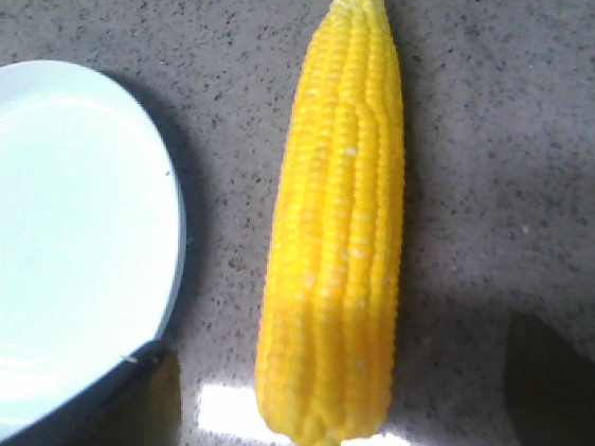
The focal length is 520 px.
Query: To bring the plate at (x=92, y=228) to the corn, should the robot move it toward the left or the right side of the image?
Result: right
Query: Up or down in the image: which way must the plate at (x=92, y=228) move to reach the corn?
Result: down
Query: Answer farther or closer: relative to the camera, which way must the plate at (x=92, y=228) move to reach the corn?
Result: closer
